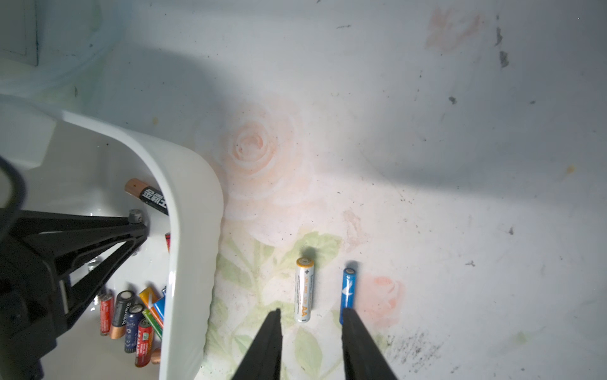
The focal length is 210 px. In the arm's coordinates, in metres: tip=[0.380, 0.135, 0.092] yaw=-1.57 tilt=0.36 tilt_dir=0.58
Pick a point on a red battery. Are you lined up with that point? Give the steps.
Red battery: at (106, 300)
Going straight down, the gripper lands at: (326, 245)
Error right in the image ~ -0.231 m
Error up in the image ~ -0.073 m
Image right, in the arm's axes = (cos(yaw), sin(yaw)) = (cos(-1.57), sin(-1.57)) = (0.001, -1.000)
Image up, in the arm's axes = (-sin(yaw), cos(yaw)) = (1.000, 0.001)
Move = error right * image right + error up * image up = -0.231 * (0.001, -1.000) + (-0.073) * (1.000, 0.001) = (-0.073, 0.231) m
Target = tip + move = (0.380, 0.135) + (-0.073, 0.231) = (0.307, 0.366) m
Distance to move = sqrt((-0.073)**2 + 0.231**2) = 0.242 m
Lined up (within 0.02 m)? 0.242 >= 0.02, so no
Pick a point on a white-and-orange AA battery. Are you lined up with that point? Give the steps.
White-and-orange AA battery: at (304, 273)
Going straight down, the gripper lands at: (326, 245)
Error right in the image ~ -0.016 m
Error up in the image ~ -0.018 m
Image right, in the arm's axes = (cos(yaw), sin(yaw)) = (cos(-1.57), sin(-1.57)) = (0.001, -1.000)
Image up, in the arm's axes = (-sin(yaw), cos(yaw)) = (1.000, 0.001)
Move = error right * image right + error up * image up = -0.016 * (0.001, -1.000) + (-0.018) * (1.000, 0.001) = (-0.018, 0.016) m
Target = tip + move = (0.380, 0.135) + (-0.018, 0.016) = (0.362, 0.151) m
Distance to move = sqrt((-0.018)**2 + 0.016**2) = 0.024 m
Lined up (within 0.02 m)? 0.024 >= 0.02, so no
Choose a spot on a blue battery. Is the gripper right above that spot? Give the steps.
Blue battery: at (136, 310)
Going straight down, the gripper lands at: (326, 245)
Error right in the image ~ -0.193 m
Error up in the image ~ -0.079 m
Image right, in the arm's axes = (cos(yaw), sin(yaw)) = (cos(-1.57), sin(-1.57)) = (0.001, -1.000)
Image up, in the arm's axes = (-sin(yaw), cos(yaw)) = (1.000, 0.001)
Move = error right * image right + error up * image up = -0.193 * (0.001, -1.000) + (-0.079) * (1.000, 0.001) = (-0.079, 0.193) m
Target = tip + move = (0.380, 0.135) + (-0.079, 0.193) = (0.301, 0.328) m
Distance to move = sqrt((-0.079)**2 + 0.193**2) = 0.209 m
Lined up (within 0.02 m)? 0.209 >= 0.02, so no
